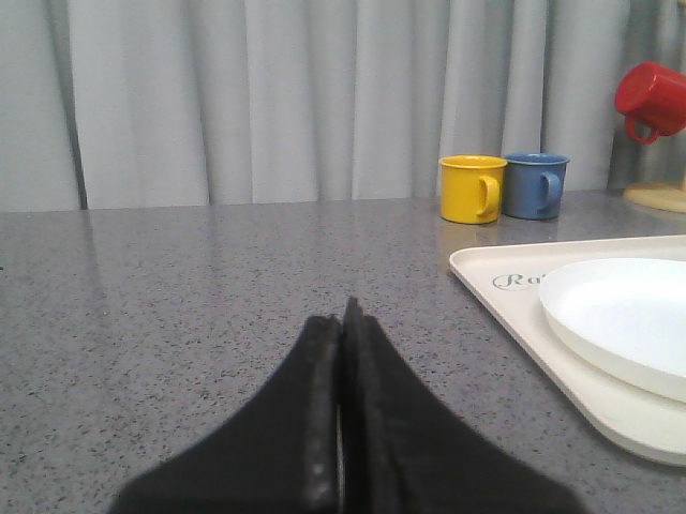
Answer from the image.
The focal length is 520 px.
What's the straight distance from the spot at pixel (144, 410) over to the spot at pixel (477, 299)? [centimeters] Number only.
24.5
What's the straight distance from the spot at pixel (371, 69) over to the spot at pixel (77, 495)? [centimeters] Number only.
56.6
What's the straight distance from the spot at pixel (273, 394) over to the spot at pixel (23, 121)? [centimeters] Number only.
68.2
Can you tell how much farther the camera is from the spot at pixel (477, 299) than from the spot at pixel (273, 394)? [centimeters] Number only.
31.8
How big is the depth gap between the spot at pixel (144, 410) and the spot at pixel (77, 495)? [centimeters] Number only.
5.5
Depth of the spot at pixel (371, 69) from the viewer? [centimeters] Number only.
66.6
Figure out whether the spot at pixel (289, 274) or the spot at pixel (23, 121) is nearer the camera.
spot at pixel (289, 274)
